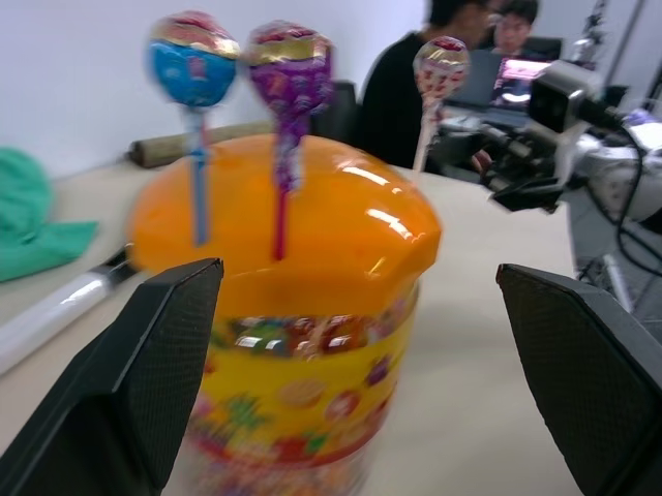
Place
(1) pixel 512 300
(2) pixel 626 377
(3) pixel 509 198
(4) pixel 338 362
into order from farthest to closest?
(3) pixel 509 198 > (4) pixel 338 362 > (1) pixel 512 300 > (2) pixel 626 377

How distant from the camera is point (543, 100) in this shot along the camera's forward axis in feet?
1.068

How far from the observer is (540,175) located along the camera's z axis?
340mm

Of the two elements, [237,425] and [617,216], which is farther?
[617,216]

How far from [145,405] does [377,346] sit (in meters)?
0.114

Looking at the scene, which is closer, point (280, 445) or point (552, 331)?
point (552, 331)

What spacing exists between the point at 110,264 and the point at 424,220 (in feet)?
1.229

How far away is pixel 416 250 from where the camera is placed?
0.153 metres

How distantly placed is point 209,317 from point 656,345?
84mm

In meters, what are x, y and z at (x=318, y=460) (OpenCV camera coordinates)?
(-0.006, 0.097, 0.185)

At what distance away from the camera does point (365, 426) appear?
0.190m

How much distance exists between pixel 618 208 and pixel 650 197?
0.026 m

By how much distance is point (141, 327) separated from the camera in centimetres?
6.4

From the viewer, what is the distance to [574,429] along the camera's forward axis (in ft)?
0.232

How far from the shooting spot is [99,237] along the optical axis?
1.593ft

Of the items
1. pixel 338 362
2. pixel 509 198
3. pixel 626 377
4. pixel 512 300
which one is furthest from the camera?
pixel 509 198

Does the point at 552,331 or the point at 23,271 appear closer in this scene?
the point at 552,331

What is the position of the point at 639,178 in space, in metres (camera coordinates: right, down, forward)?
(0.254, -0.059, 0.330)

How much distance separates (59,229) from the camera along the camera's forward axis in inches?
17.77

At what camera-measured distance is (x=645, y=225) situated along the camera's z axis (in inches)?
14.38

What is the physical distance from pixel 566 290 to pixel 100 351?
0.080 m

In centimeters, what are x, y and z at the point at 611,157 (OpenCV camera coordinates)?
(24.7, -8.1, 35.4)

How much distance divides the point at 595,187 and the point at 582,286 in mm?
353
